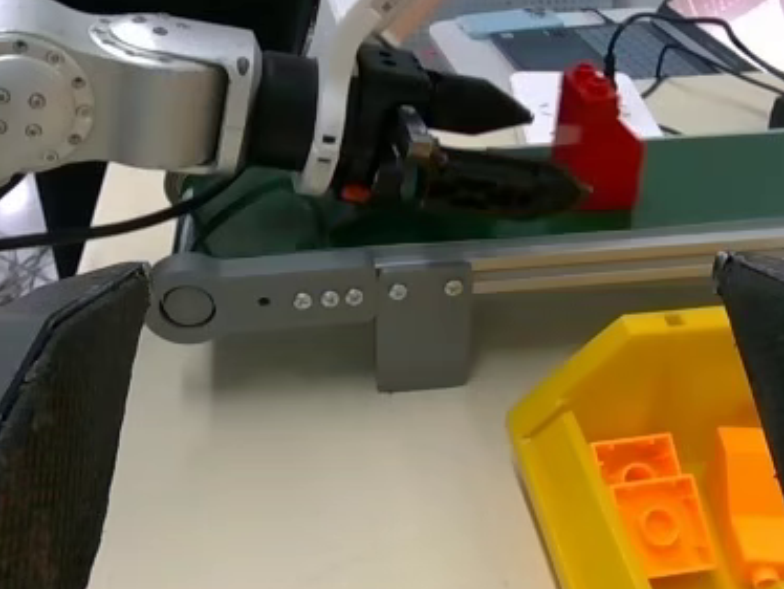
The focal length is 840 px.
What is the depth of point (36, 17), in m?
0.295
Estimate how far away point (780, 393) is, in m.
0.089
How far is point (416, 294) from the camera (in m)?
0.345
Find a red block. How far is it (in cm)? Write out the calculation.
Position in the image: (598, 147)
Opposite edges: (564, 83), (626, 208)
Span in the image = √((626 - 564)² + (208 - 83)²) = 140 px
Actual span ≈ 6.2 cm
Distance = focal length · actual span / span in the image = 840 · 6.2 / 140 = 37.2 cm
